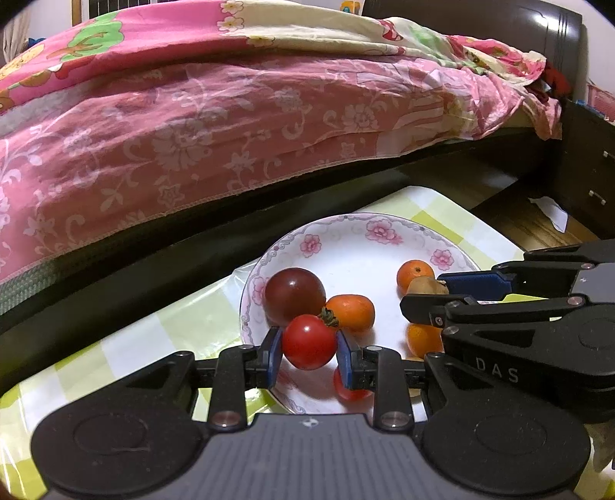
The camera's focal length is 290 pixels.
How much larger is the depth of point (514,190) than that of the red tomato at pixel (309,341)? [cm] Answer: 81.7 centimetres.
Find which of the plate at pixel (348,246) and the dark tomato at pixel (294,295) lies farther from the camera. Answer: The plate.
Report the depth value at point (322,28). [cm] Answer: 23.8 centimetres.
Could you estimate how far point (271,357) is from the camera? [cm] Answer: 11.3 centimetres.
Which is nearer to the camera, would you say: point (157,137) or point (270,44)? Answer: Point (157,137).
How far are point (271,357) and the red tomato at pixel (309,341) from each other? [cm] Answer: 3.0 centimetres.
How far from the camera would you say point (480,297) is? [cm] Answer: 15.8 centimetres.
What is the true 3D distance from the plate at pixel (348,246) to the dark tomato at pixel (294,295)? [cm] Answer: 8.8 centimetres.
